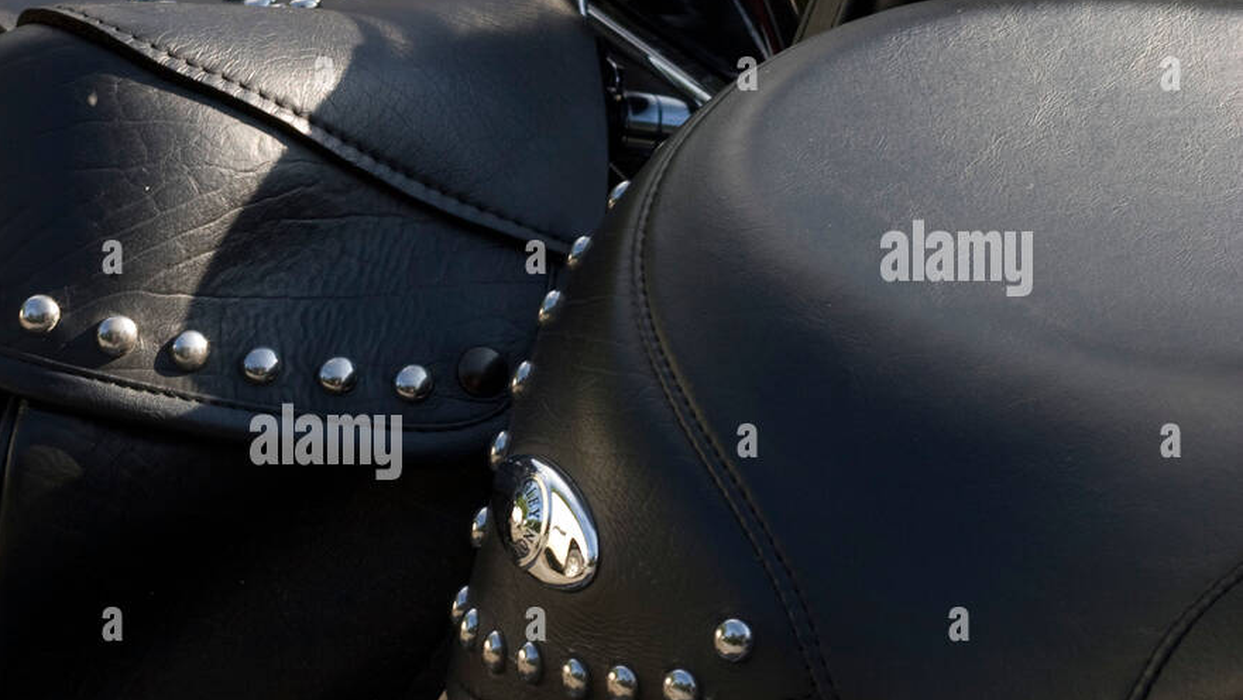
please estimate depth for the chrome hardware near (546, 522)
38.0 inches.
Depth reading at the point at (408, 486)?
43.8 inches.
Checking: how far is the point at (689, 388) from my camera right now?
37.1 inches.
